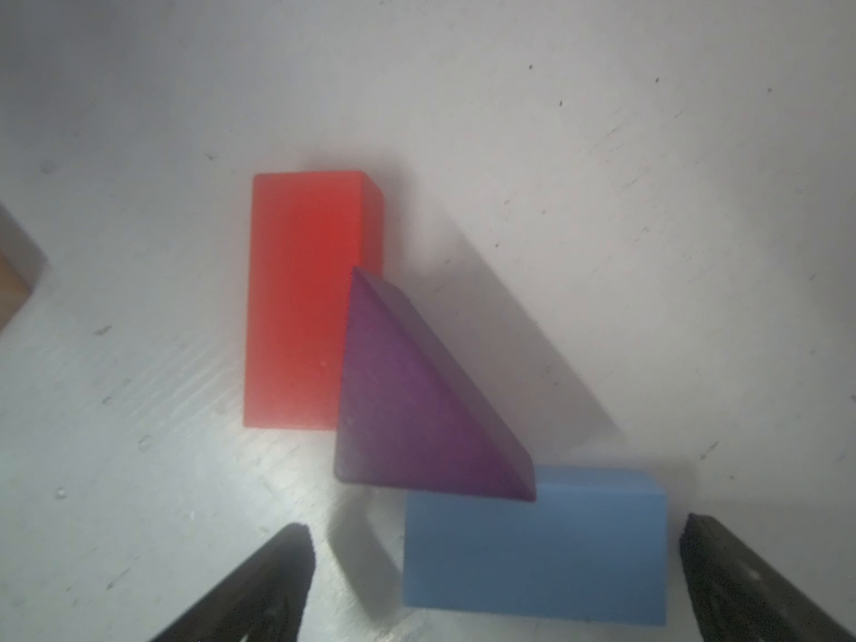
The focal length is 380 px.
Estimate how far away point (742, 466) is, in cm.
9.4
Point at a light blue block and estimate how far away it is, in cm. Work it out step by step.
Pixel: (562, 556)
Edge pixels: (406, 536), (666, 548)
Span in the image = sqrt((666 - 406)^2 + (548 - 536)^2) = 260 px
Actual span ≈ 5.6 cm
Depth = focal length * actual span / span in the image = 380 * 5.6 / 260 = 8.2 cm
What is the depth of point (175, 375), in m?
0.10
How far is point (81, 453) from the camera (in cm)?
10.6
